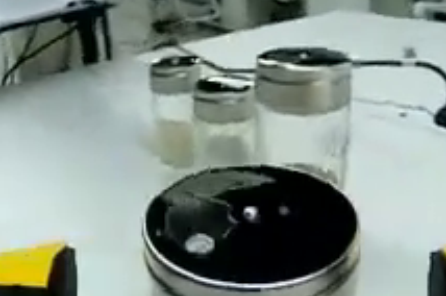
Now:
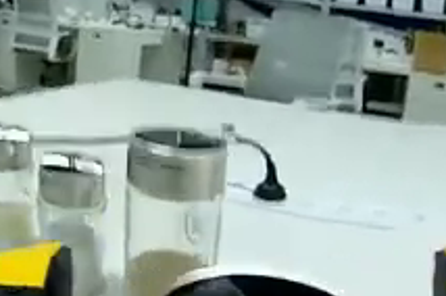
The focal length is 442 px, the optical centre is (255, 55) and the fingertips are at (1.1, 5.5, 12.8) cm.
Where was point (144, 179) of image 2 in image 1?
[270, 95]
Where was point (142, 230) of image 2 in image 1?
[278, 143]
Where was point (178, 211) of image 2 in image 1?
[311, 126]
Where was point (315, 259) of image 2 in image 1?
out of view
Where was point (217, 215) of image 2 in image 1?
[346, 130]
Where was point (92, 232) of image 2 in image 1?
[240, 146]
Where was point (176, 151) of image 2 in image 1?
[296, 67]
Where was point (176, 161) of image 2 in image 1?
[297, 77]
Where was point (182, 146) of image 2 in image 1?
[302, 63]
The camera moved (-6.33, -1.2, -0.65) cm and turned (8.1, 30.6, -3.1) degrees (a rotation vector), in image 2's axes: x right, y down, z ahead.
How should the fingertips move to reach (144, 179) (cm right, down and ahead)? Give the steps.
In image 1: (270, 95)
Lens distortion: small
Without the rotation = (270, 95) rotated by (-8.1, -30.6, 3.1) degrees = (5, 165)
Disparity in x = 5 − 144 = -139 px
Pixels from centre = 5 − 255 = -250 px
Depth = (focal length × move right − pixels from centre × move ahead) ÷ disparity = (442 × (-6.33) − (-250) × (-0.65)) ÷ (-139) = (-2797.86 − 162.5) ÷ (-139) = -2960.36 ÷ (-139) = 21.3 cm
Right of the camera ≈ -5.6 cm
Down from the camera ≈ 6.3 cm
From the fingertips = (right, down, depth) − fingertips = (-5.6, 6.3, 21.3) − (1.1, 5.5, 12.8) = (-6.7, 0.8, 8.5) cm
Is that point where the fingertips would close? no
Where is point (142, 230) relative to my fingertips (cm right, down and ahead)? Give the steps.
In image 1: (278, 143)
Lens distortion: large, but it has little effect on this depth
Without the rotation = (278, 143) rotated by (-8.1, -30.6, 3.1) degrees = (11, 223)
Disparity in x = 11 − 142 = -131 px
Pixels from centre = 11 − 255 = -244 px
Depth = (focal length × move right − pixels from centre × move ahead) ÷ disparity = (442 × (-6.33) − (-244) × (-0.65)) ÷ (-131) = (-2797.86 − 158.6) ÷ (-131) = -2956.46 ÷ (-131) = 22.6 cm
Right of the camera ≈ -6.3 cm
Down from the camera ≈ 9.7 cm
From the fingertips = (right, down, depth) − fingertips = (-6.3, 9.7, 22.6) − (1.1, 5.5, 12.8) = (-7.4, 4.2, 9.8) cm
Is that point where the fingertips would close? no
